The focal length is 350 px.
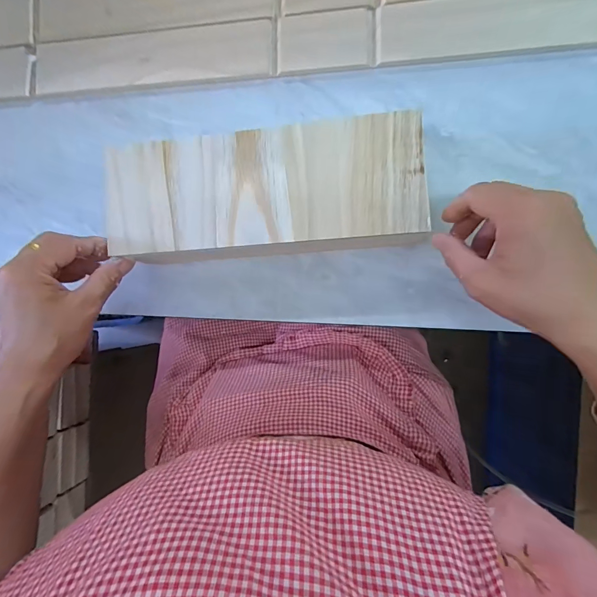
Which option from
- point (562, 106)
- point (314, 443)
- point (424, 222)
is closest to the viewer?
point (314, 443)

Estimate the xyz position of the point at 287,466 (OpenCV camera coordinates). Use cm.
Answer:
(-0.6, 9.4, 19.7)

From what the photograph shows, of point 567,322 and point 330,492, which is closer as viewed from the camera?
point 330,492

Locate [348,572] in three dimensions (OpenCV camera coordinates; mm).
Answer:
(21, 116, 149)

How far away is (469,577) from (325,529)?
63 mm

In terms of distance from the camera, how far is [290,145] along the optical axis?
0.30 meters

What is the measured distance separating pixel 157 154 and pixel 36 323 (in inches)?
6.74

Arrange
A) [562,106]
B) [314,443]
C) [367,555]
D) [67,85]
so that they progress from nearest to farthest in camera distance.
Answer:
[367,555]
[314,443]
[562,106]
[67,85]

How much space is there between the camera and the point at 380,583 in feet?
0.47

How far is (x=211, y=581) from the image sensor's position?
13.8 centimetres

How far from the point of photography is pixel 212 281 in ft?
1.24

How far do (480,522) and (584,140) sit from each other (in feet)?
1.11

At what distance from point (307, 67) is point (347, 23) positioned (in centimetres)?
5.7

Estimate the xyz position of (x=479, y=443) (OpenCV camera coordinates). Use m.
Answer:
(0.477, 0.383, 0.920)

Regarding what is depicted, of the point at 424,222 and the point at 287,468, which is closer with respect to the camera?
the point at 287,468

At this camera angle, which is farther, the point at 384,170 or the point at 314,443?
the point at 384,170

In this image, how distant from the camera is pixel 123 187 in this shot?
1.034 ft

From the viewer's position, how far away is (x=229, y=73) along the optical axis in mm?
368

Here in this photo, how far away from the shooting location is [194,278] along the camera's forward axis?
383mm

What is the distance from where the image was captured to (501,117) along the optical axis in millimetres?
328

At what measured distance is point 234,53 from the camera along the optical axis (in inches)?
14.41

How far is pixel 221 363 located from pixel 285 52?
1.156 ft

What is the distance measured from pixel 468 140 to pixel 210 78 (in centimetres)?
27.2
